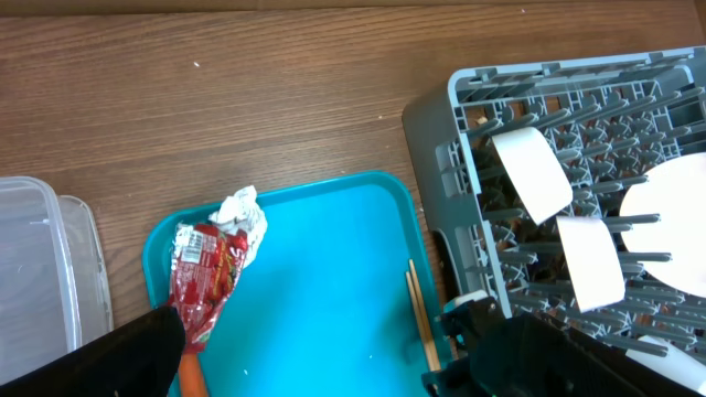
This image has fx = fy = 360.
### Estimate how much forward motion is left before the fingertips draw level with the red snack wrapper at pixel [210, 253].
0.223 metres.

### I need to point straight at the teal tray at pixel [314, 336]. How much left/right, how much up/down?
0.045 metres left, 0.245 metres down.

### How far do I need to slide sideways to line up with the red snack wrapper?
0.143 metres left.

